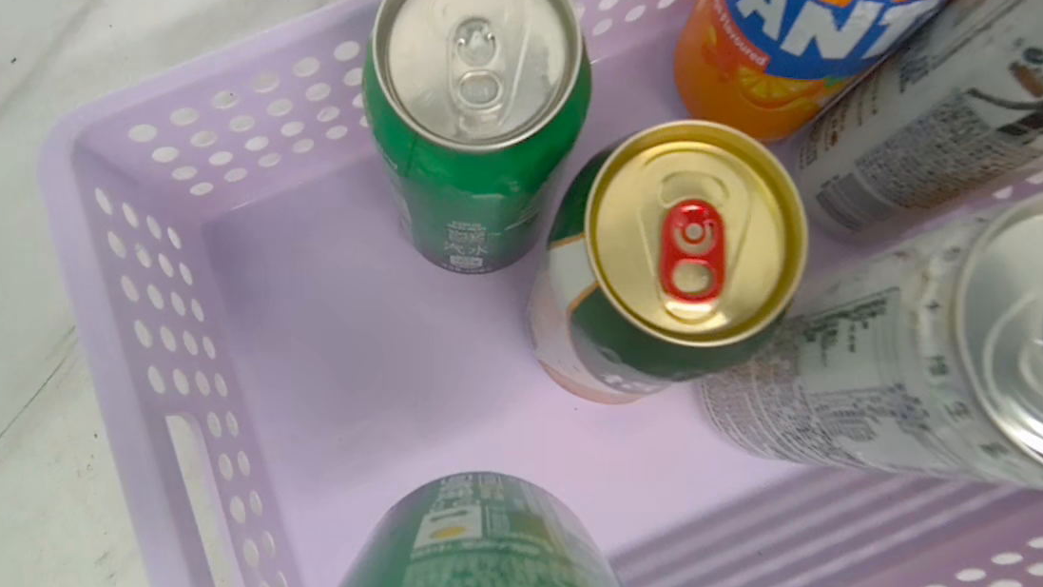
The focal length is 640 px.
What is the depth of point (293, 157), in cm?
26.1
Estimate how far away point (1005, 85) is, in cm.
16.5
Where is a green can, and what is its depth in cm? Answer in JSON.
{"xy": [479, 66], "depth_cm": 15.8}
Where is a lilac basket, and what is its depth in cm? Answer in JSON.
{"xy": [308, 371], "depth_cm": 26.5}
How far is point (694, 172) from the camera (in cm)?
15.8
